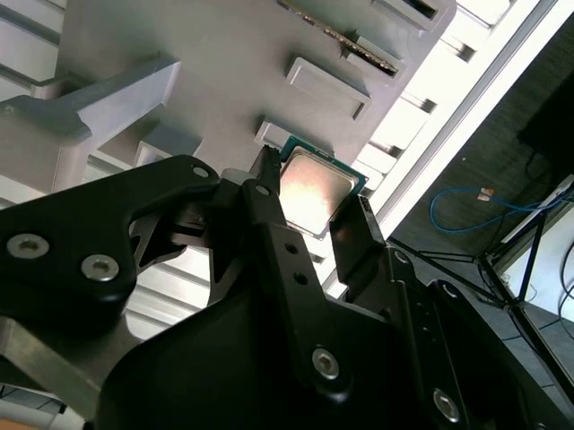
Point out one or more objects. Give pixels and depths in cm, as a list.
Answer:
- small flat square cpu (316, 184): 14.7 cm

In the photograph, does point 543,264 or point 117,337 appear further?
point 543,264

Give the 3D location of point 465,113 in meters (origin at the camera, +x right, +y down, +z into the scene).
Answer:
(0.130, -0.072, 0.255)

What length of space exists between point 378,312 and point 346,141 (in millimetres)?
181

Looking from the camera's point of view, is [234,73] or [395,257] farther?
[234,73]

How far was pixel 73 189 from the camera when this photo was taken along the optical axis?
0.079 m

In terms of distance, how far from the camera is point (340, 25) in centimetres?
22.2

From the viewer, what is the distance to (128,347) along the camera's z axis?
0.213 ft

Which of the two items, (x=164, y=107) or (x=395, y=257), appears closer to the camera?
(x=395, y=257)

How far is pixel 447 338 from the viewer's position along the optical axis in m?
0.102

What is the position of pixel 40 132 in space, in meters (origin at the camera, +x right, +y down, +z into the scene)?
(-0.084, -0.028, 0.120)

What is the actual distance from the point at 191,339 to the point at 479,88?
0.857 feet

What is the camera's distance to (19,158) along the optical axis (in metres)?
0.125

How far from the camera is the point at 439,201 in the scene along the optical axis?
4.102 feet

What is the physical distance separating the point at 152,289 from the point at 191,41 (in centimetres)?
24.1

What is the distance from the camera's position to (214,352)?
63 millimetres

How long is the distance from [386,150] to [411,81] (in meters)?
0.052

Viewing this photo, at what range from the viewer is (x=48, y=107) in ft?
0.420
